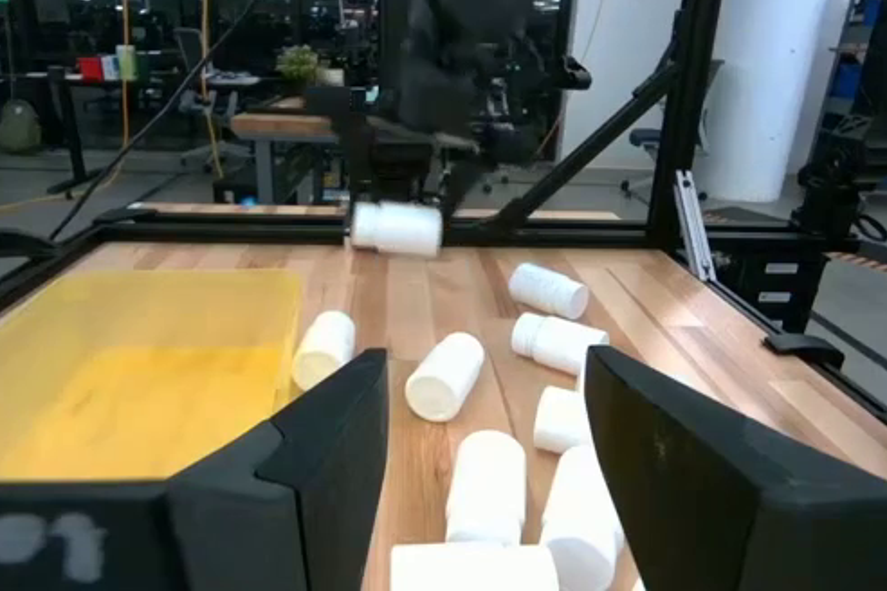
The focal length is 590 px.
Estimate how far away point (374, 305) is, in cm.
58.5
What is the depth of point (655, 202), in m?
0.77
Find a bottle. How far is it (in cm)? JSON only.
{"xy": [554, 339], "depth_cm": 46.2}
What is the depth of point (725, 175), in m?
3.45
